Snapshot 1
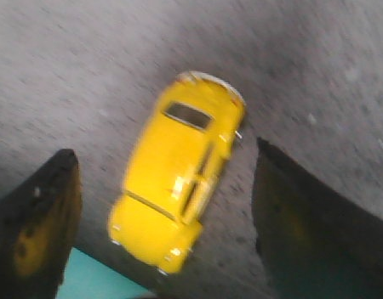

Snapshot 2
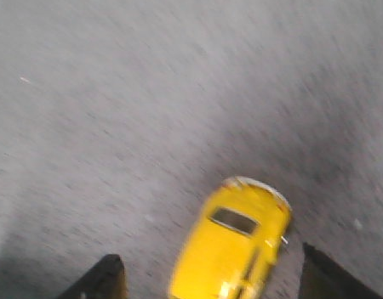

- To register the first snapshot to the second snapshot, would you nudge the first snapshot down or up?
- down
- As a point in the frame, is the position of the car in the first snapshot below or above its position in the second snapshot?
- above
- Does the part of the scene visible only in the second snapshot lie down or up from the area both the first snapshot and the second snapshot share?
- up
